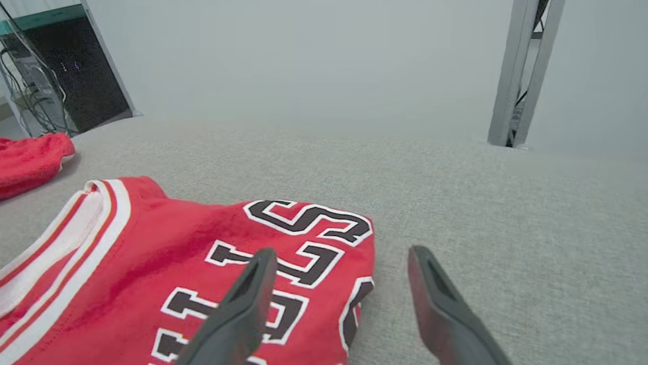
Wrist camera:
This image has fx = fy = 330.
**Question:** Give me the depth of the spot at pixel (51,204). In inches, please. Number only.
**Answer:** 12.8

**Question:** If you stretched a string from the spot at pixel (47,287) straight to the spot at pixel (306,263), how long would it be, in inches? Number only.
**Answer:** 5.7

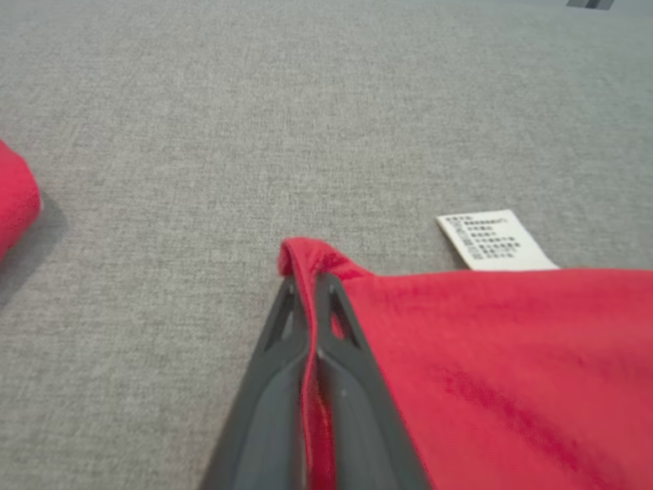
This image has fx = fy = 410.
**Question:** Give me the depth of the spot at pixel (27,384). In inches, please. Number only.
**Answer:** 4.1

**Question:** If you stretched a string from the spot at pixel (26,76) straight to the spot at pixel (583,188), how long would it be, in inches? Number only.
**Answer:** 9.5

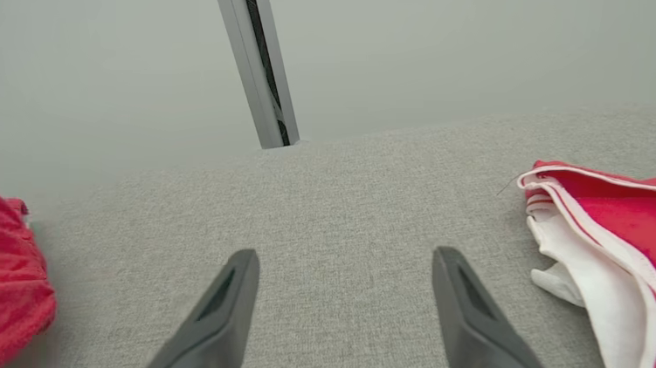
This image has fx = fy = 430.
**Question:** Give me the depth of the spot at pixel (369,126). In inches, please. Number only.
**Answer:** 27.4

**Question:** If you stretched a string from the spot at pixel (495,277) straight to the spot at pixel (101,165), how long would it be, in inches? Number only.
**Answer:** 26.2

